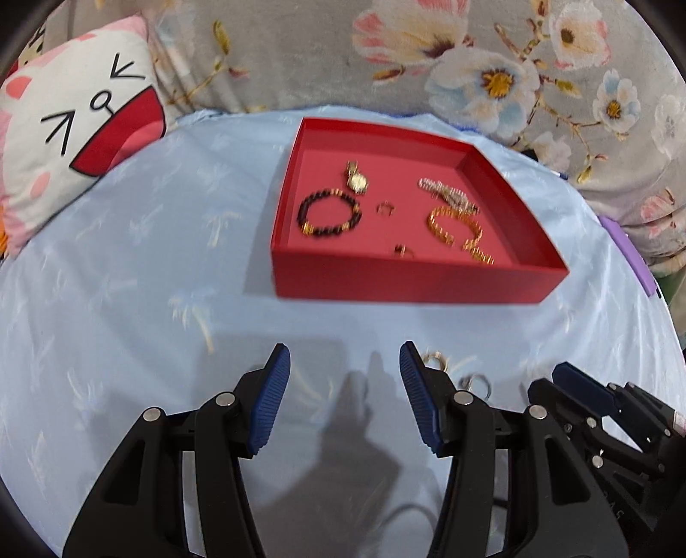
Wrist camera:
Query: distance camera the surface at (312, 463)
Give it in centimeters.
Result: 11.2 cm
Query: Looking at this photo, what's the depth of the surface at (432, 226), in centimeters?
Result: 24.3 cm
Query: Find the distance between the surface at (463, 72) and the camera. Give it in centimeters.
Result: 31.3 cm
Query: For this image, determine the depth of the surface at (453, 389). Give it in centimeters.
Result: 8.2 cm
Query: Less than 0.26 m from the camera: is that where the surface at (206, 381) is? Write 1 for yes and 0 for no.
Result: 1
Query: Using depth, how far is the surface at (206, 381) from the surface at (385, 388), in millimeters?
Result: 106 mm
